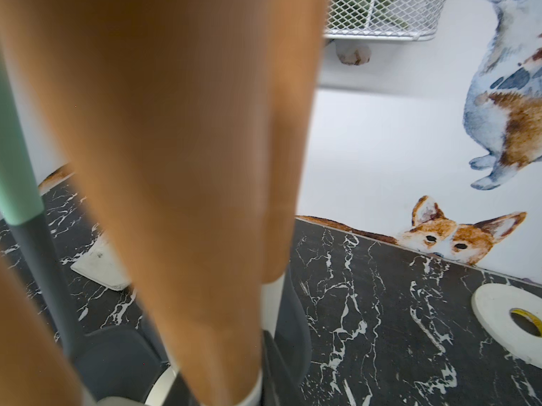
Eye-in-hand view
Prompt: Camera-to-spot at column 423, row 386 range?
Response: 330 mm

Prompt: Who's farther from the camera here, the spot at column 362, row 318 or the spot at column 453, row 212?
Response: the spot at column 453, row 212

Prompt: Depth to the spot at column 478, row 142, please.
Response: 409 mm

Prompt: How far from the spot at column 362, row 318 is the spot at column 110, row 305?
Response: 392 mm

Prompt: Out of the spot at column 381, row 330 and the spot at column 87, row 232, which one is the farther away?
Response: the spot at column 87, row 232

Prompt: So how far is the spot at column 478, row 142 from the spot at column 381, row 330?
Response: 299 mm

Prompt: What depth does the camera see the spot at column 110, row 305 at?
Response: 342 mm

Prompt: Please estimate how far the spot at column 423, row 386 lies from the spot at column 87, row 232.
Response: 601 mm

